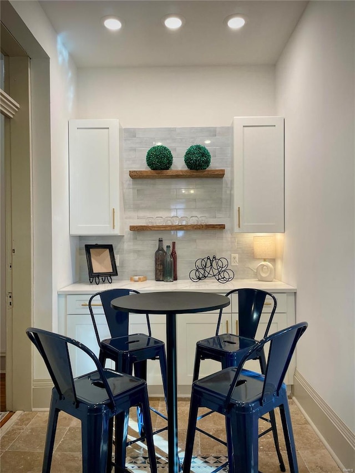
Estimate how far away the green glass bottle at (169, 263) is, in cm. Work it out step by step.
Edge pixels: (168, 245), (168, 282)
True size: about 35.1 cm
Size in the image = 282 - 245 = 37 px
Focal length: about 370 px
Distance from the camera = focal length * true size / size in the image = 370 * 35.1 / 37 = 351.0 cm
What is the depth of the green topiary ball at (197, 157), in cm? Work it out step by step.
Edge pixels: (183, 158), (211, 158)
True size: about 25.7 cm
Size in the image = 211 - 183 = 28 px
Distance from the camera = focal length * true size / size in the image = 370 * 25.7 / 28 = 339.6 cm
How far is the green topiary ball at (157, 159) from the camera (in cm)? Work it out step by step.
Edge pixels: (145, 157), (173, 157)
True size: about 25.7 cm
Size in the image = 173 - 145 = 28 px
Distance from the camera = focal length * true size / size in the image = 370 * 25.7 / 28 = 339.6 cm
